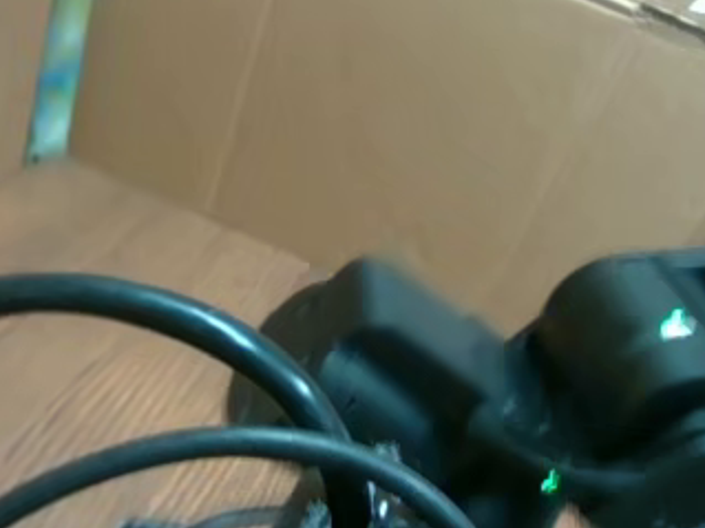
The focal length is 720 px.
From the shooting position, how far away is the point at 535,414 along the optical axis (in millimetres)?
235

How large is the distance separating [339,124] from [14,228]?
392 millimetres

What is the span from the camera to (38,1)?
2.651ft

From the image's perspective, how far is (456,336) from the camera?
23.3 cm

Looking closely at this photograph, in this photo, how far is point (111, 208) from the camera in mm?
913

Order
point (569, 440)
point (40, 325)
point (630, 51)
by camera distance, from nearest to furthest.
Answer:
1. point (569, 440)
2. point (40, 325)
3. point (630, 51)

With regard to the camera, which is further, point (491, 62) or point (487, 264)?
point (487, 264)

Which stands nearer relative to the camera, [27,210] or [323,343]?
[323,343]

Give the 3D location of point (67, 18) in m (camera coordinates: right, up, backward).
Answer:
(-0.345, 0.298, -0.869)

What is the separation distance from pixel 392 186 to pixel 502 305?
21.6cm

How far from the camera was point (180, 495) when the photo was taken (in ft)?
1.89

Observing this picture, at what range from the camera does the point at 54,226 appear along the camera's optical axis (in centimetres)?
83.5

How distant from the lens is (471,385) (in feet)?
0.72

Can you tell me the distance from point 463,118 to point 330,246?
246mm

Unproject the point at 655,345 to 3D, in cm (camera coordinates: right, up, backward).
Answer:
(9.1, -2.4, -21.4)

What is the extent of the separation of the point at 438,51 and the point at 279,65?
193mm

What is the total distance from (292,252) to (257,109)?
0.20 meters

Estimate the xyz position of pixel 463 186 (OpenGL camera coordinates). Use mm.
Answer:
(136, 95, -882)

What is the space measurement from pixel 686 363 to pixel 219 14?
0.77m

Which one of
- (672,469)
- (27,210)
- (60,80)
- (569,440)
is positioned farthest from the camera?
(60,80)

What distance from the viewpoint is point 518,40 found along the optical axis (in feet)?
2.61

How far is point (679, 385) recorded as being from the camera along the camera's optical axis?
7.92 inches
